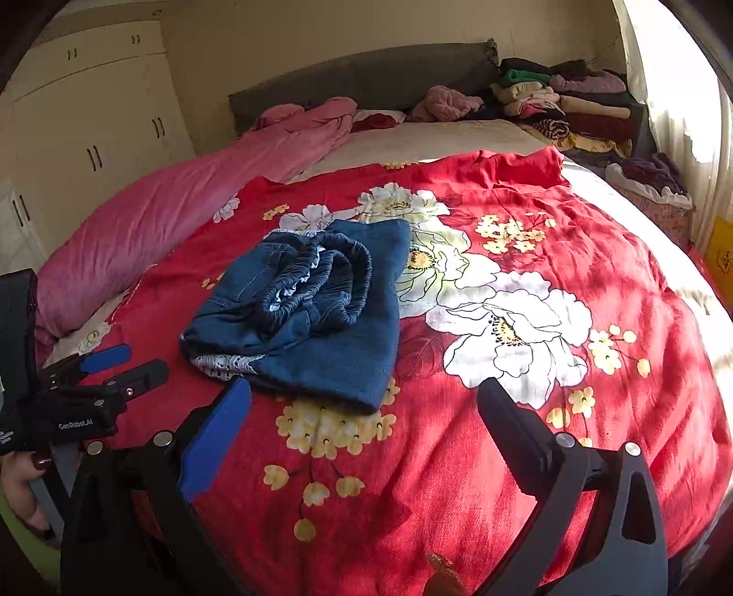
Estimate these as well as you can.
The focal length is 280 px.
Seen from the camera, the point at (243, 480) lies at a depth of 16 cm.
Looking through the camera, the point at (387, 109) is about 159 cm away.
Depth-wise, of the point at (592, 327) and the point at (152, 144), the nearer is the point at (592, 327).
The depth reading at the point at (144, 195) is 49 cm.
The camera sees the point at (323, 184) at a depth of 56 cm.
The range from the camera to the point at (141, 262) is 50 cm.
